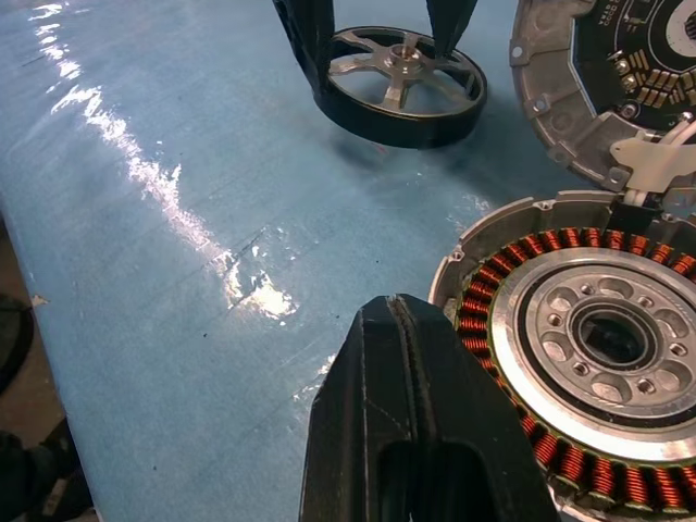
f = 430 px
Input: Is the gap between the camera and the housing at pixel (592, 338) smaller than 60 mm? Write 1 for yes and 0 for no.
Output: 0
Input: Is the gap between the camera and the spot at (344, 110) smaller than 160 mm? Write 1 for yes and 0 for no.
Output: 0
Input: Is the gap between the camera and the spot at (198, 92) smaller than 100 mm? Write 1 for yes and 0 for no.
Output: 0
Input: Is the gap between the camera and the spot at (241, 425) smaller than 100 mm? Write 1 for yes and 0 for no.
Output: 0
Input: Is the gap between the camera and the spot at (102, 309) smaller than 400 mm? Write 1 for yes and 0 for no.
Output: 1
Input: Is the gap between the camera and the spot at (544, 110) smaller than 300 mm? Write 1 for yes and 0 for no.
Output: 1
